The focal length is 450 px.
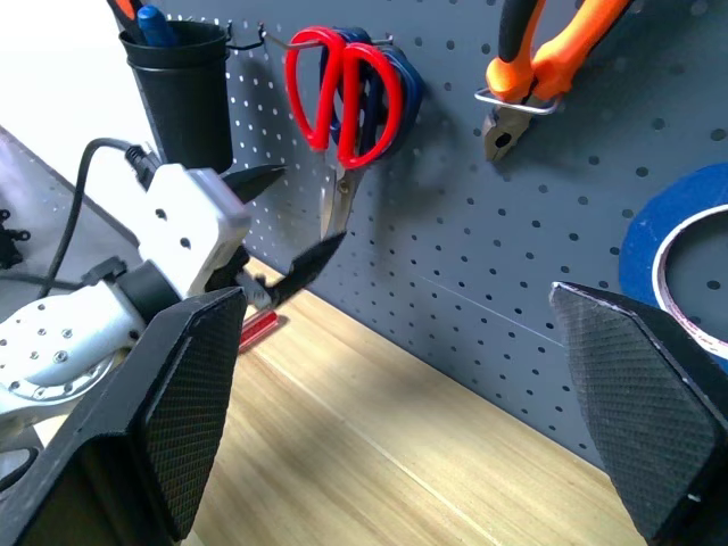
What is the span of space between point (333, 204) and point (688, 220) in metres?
0.232

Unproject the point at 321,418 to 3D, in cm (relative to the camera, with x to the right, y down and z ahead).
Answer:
(-3.1, 13.3, 39.7)

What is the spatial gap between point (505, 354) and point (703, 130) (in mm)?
224

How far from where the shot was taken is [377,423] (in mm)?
388

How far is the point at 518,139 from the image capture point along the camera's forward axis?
266 millimetres

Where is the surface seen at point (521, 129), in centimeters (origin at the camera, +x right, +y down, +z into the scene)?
(9.5, -8.0, 25.6)

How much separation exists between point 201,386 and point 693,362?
78 millimetres

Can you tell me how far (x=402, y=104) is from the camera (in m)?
0.271

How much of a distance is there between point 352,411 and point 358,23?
31.0 centimetres

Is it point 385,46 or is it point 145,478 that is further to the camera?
point 385,46

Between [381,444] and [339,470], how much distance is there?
4.1cm

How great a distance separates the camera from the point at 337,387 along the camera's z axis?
424mm

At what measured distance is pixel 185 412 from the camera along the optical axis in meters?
0.070

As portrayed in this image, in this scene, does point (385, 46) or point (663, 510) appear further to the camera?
point (385, 46)

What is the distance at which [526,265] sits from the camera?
1.027 feet

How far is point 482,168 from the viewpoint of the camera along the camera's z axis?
0.295 meters

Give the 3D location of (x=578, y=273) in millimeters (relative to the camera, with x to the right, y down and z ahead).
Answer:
(143, 3, 286)

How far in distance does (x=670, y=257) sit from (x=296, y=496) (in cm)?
30.0

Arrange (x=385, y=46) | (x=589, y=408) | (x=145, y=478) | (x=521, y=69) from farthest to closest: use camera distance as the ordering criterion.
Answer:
(x=385, y=46) → (x=521, y=69) → (x=589, y=408) → (x=145, y=478)

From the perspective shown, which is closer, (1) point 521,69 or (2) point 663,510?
(2) point 663,510

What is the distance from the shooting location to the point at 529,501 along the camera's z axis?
1.066 ft

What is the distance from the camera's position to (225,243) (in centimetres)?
22.8

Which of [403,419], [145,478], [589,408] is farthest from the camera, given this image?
[403,419]
